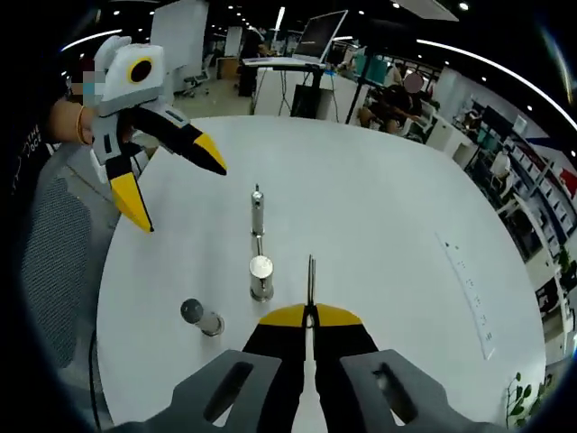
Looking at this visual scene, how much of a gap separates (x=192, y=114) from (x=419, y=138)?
3814mm

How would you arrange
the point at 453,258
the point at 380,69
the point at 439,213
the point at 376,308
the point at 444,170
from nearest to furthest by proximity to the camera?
the point at 376,308, the point at 453,258, the point at 439,213, the point at 444,170, the point at 380,69

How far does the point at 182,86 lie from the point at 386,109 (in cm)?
369.3

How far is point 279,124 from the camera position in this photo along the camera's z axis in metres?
0.464

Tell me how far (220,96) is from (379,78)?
2.876 metres

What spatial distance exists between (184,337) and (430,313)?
1.015 ft

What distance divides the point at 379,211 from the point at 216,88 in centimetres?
451.7

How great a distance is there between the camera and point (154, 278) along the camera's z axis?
6.65 inches

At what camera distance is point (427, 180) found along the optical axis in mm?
448

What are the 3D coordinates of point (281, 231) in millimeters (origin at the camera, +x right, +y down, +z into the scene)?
(-24, 14, 249)

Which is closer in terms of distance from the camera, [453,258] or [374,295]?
[374,295]

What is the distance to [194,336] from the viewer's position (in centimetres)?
14.4

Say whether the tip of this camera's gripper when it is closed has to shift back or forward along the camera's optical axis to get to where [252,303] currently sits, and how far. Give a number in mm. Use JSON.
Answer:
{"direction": "forward", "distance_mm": 57}

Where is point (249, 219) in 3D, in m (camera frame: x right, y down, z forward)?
(-0.068, -0.001, 0.252)

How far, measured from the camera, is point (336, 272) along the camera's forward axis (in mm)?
225

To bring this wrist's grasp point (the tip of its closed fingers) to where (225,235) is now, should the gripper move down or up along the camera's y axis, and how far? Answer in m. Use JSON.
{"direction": "up", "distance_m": 0.042}

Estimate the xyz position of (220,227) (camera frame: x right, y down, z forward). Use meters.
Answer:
(-0.104, 0.009, 0.234)

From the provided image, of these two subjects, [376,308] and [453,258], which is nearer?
[376,308]

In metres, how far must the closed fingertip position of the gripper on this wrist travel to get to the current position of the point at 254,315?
0.079

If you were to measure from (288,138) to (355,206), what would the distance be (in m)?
0.233

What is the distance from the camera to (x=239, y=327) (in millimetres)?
163

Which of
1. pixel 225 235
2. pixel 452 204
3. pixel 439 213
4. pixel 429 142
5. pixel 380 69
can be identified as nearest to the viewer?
pixel 225 235

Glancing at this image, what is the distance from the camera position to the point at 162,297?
15.9 centimetres

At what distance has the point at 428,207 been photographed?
0.360 metres

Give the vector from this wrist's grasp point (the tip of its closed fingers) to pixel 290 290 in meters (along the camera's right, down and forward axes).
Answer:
(-0.014, 0.015, 0.075)

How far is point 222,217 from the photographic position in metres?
0.244
